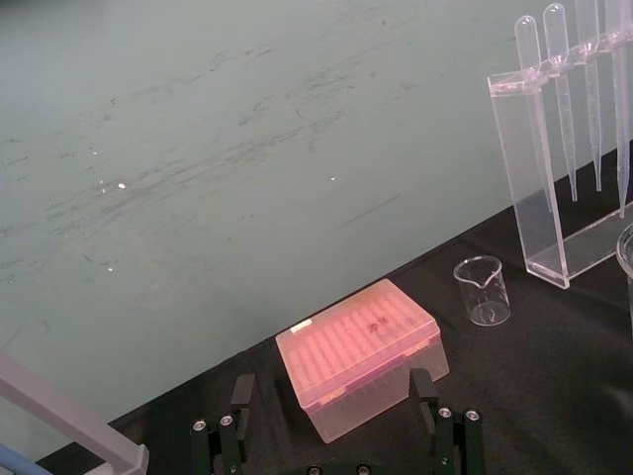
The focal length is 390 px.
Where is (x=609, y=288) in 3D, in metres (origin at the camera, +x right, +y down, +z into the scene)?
(0.226, 0.040, 0.302)

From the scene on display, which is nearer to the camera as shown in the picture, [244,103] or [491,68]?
[244,103]

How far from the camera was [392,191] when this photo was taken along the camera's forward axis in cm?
70.9

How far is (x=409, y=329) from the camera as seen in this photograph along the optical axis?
0.29 meters

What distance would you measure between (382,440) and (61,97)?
56.8 cm

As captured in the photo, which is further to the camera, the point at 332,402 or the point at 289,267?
the point at 289,267

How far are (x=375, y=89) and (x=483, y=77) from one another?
21.2 cm

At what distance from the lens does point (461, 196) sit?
0.76 m

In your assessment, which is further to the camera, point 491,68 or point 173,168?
point 491,68

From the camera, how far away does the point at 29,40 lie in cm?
49.5

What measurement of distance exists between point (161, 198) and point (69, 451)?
1.126 ft

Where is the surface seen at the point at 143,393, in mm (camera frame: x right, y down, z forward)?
(-311, 275, 688)

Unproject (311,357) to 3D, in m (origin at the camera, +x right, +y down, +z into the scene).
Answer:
(-0.007, 0.098, 0.319)

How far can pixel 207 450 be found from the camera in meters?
0.13

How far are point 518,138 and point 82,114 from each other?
54.1 centimetres

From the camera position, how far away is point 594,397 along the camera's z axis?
9.38 inches

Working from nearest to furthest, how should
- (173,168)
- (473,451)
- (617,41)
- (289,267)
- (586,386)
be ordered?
(473,451), (586,386), (617,41), (173,168), (289,267)

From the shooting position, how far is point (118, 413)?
2.236 feet

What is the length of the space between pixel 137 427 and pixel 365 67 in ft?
1.94

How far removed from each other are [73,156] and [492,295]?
1.836ft

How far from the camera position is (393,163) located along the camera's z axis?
27.32 inches

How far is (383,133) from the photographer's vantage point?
67.1 centimetres

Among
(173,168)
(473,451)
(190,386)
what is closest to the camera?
(473,451)
